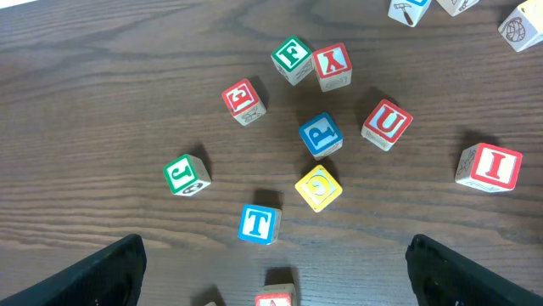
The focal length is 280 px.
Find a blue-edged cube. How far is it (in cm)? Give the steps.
Position in the image: (321, 135)
Endpoints: (307, 145), (336, 127)
Size in the image = √((336 - 307)² + (145 - 127)²) = 34 px
True size ≈ 3.0 cm
Depth = focal length · true size / size in the image = 280 · 3.0 / 34 = 24.7 cm
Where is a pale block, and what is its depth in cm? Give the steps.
Position in the image: (404, 16)
Endpoints: (389, 13), (423, 13)
Size in the image = 423 - 389 = 34 px
True size ≈ 3.3 cm
Depth = focal length · true size / size in the image = 280 · 3.3 / 34 = 27.2 cm
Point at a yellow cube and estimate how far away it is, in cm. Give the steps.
Position in the image: (319, 188)
Endpoints: (307, 175), (330, 202)
Size in the image = √((330 - 307)² + (202 - 175)²) = 35 px
True size ≈ 3.0 cm
Depth = focal length · true size / size in the image = 280 · 3.0 / 35 = 24.0 cm
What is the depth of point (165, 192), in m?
0.297
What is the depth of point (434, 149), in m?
0.247
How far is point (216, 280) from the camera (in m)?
0.267
